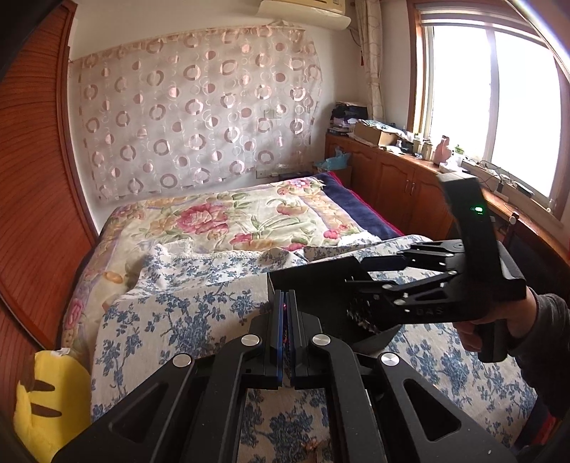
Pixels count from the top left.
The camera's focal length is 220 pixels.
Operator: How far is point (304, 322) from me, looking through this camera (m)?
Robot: 0.096 meters
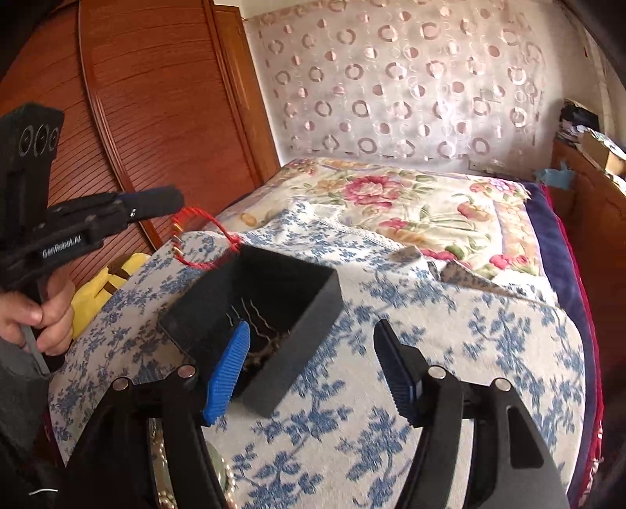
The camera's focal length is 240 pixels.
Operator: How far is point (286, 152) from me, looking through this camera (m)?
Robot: 2.177 meters
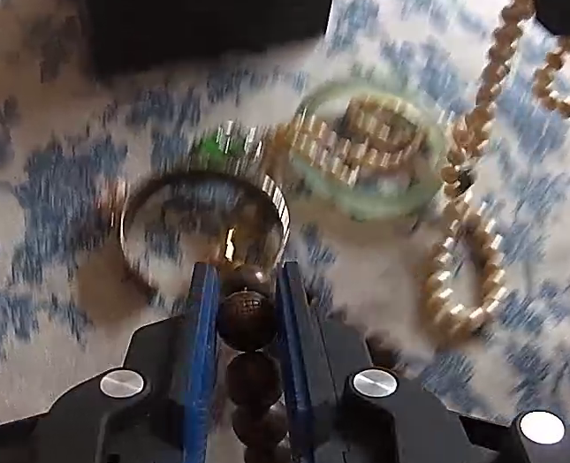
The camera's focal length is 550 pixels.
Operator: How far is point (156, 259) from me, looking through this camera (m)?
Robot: 0.193 meters
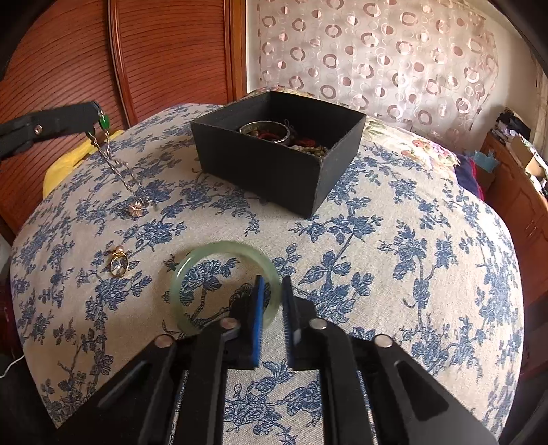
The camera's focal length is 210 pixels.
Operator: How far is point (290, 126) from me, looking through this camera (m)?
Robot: 0.238 meters
